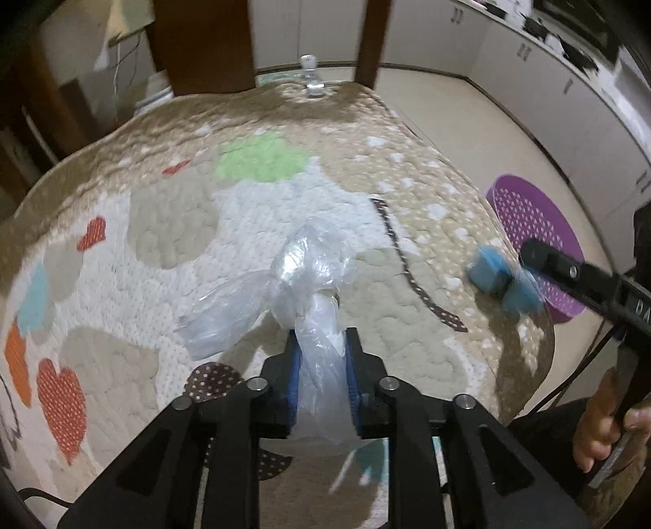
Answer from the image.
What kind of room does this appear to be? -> It looks like a kitchen, with pale cabinets and a countertop in the background.
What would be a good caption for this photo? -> A black gripper reaches for a crumpled clear plastic bag on a quilted, patterned fabric surface.
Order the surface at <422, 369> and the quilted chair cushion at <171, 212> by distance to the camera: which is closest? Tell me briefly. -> That's the surface at <422, 369>.
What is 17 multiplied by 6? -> 17 multiplied by 6 is 102.
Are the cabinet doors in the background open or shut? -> The cabinet doors that can be seen are shut.
